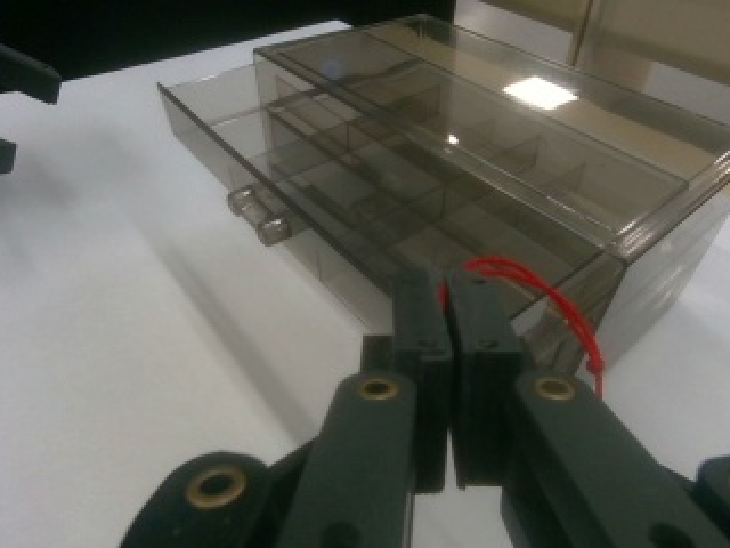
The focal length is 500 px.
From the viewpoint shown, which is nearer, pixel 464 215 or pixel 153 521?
pixel 153 521

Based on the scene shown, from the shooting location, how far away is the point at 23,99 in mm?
475

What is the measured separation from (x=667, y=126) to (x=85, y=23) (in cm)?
66.4

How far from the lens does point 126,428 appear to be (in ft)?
0.756

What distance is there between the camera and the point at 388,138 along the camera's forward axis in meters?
0.228

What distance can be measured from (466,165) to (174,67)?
0.448m

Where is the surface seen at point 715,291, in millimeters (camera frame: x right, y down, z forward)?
(213, 10, 287)

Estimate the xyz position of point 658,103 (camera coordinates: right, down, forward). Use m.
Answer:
(0.142, -0.082, 0.230)

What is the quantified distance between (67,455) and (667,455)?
0.869ft

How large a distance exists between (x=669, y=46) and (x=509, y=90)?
1415 millimetres

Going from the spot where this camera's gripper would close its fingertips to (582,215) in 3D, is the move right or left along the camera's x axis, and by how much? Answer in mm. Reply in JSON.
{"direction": "right", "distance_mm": 61}

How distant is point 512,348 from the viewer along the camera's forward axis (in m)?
0.074

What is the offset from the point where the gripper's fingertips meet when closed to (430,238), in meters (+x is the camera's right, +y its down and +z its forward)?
(0.016, -0.023, 0.122)

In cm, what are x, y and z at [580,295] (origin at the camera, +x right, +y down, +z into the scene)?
(7.2, 0.7, 16.2)

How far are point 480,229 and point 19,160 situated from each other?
374 millimetres

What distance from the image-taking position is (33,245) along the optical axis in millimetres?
325

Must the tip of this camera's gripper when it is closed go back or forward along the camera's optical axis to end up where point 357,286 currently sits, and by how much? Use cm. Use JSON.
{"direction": "forward", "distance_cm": 5.8}

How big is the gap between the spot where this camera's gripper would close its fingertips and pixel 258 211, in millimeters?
113

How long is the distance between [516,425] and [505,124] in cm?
22.1

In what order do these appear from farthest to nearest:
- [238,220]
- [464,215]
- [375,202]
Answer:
[238,220], [375,202], [464,215]

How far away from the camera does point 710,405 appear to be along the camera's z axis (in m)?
0.232

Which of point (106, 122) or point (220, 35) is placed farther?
point (220, 35)

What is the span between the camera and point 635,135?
0.224m

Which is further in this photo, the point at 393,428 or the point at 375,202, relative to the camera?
the point at 375,202

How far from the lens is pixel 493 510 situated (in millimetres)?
201

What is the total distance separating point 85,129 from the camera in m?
0.434

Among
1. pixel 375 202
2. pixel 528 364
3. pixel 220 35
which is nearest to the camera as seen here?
pixel 528 364
